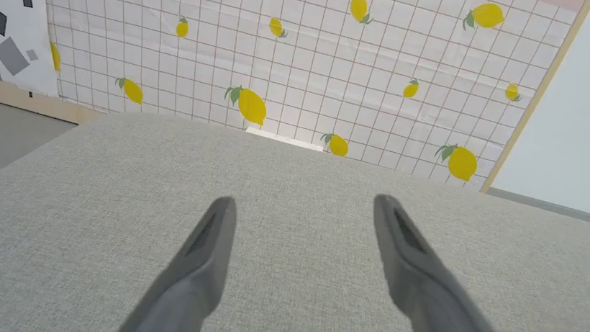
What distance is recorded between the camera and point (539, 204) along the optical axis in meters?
1.151

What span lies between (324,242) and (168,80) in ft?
2.694

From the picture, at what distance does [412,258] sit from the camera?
0.095m

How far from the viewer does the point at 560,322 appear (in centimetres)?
26.9

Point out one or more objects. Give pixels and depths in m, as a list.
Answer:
- wall panel (299, 44): 0.877 m

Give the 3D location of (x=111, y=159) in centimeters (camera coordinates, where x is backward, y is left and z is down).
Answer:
(-35.6, 18.6, -0.7)

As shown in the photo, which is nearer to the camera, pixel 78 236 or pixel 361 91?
pixel 78 236

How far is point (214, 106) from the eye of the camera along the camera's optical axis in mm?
985

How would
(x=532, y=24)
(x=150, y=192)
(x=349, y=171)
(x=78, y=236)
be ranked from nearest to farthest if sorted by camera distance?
(x=78, y=236) → (x=150, y=192) → (x=349, y=171) → (x=532, y=24)

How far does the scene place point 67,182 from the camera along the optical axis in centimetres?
31.2

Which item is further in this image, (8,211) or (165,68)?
(165,68)

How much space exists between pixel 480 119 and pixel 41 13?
3.820ft

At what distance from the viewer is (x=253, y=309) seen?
0.227 metres

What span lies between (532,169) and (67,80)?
1.425 m

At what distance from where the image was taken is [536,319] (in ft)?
0.877

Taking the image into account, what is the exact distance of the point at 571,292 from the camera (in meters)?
0.306

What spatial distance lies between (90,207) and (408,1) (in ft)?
2.552

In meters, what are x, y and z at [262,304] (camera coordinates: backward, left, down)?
(-0.231, 0.022, 0.092)
